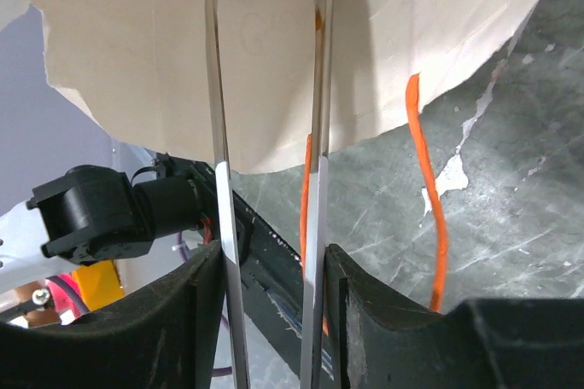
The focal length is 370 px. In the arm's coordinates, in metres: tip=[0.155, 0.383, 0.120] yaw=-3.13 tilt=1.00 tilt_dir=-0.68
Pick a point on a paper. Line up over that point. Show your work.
Paper: at (124, 46)
Spot straight below the gripper: (424, 198)
Offset right in the image ≈ -0.058 m
Offset up in the image ≈ 0.079 m
Image right, in the arm's axes = (cos(yaw), sin(yaw)) = (cos(-3.13), sin(-3.13)) = (-1.000, -0.012)
Image up, in the arm's axes = (-sin(yaw), cos(yaw)) = (0.012, -1.000)
Move = offset right × image right + offset up × image up = -0.058 × (-1.000, -0.012) + 0.079 × (0.012, -1.000) = (0.059, -0.078) m
Target = tip + move = (0.155, 0.383) + (0.059, -0.078) = (0.214, 0.305) m
Length of the move = √(0.059² + (-0.078)²) = 0.098 m
Already lined up (within 0.02 m)? 0.098 ≥ 0.02, so no
